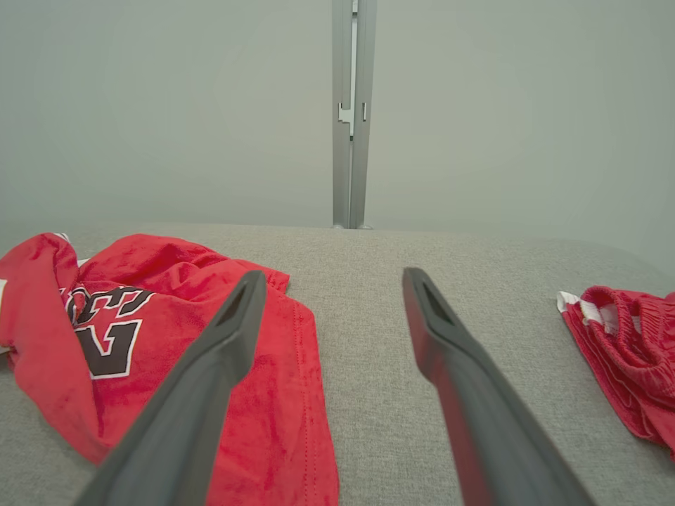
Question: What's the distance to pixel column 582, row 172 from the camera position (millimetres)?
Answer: 723

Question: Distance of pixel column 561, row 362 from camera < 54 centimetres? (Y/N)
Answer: Y.

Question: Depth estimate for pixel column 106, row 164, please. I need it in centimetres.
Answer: 77.4

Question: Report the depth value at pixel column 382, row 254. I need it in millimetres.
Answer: 416

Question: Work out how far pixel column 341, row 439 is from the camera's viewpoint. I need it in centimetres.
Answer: 21.3

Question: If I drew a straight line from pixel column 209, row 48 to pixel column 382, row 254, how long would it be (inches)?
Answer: 21.8

